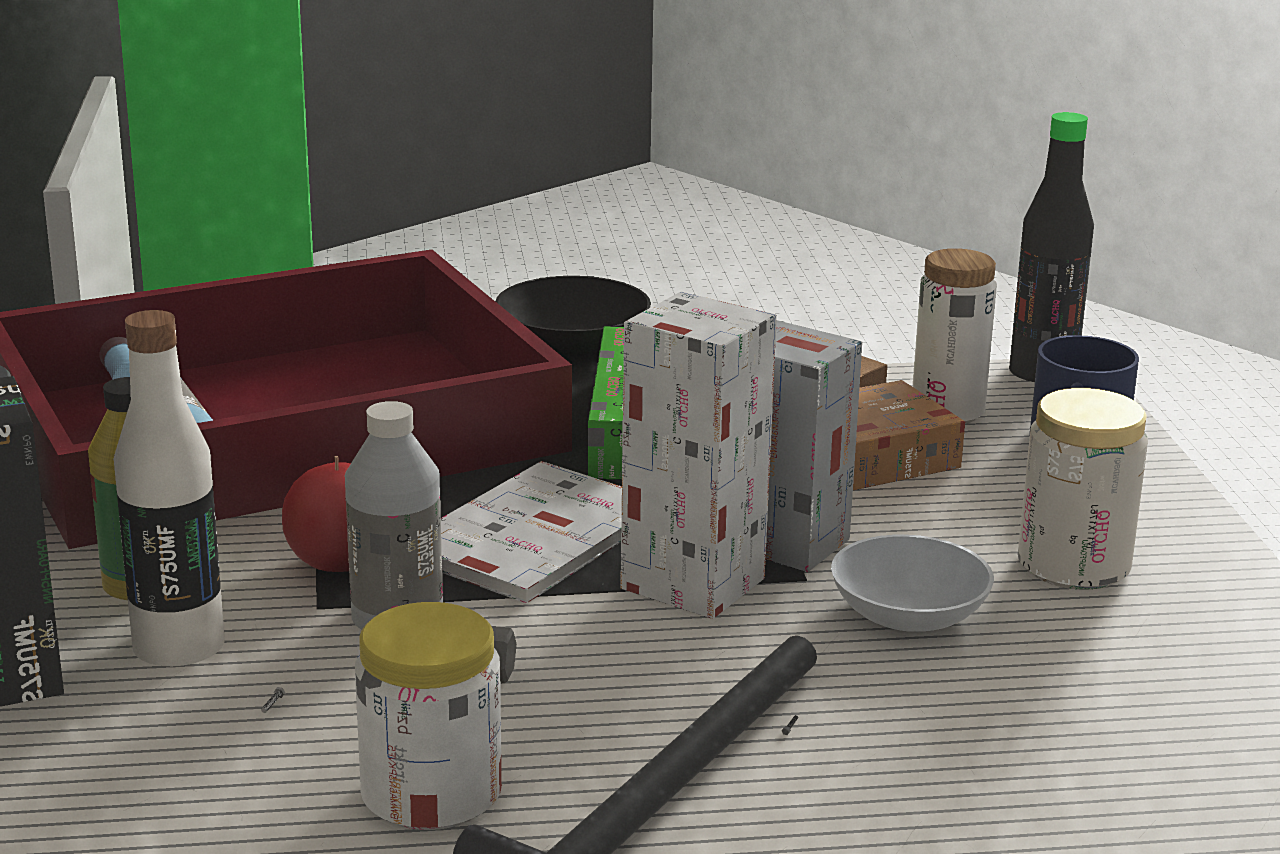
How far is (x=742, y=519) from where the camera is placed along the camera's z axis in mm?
1397

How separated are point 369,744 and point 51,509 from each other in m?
0.471

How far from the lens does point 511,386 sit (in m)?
1.592

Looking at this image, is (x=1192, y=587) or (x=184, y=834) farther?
(x=1192, y=587)

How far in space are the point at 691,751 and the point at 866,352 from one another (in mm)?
2955

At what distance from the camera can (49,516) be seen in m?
1.524

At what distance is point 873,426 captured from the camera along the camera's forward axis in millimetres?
1596

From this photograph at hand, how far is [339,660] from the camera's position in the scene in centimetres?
134.2

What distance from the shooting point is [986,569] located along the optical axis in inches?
55.28

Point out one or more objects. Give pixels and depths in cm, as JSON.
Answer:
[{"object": "bowl", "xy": [912, 581], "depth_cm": 143.9}, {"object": "jar", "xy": [955, 330], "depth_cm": 166.0}]

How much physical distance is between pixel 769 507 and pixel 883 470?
0.166m

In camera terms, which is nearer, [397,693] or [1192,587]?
[397,693]

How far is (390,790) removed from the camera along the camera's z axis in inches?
45.64

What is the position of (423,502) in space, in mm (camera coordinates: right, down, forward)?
(-142, 49, 1337)

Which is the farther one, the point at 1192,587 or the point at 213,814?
the point at 1192,587

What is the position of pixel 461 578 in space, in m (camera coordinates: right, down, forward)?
(-0.126, 0.107, 1.441)

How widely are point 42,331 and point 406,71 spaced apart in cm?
301.7

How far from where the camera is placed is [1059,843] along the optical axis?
1.170 meters
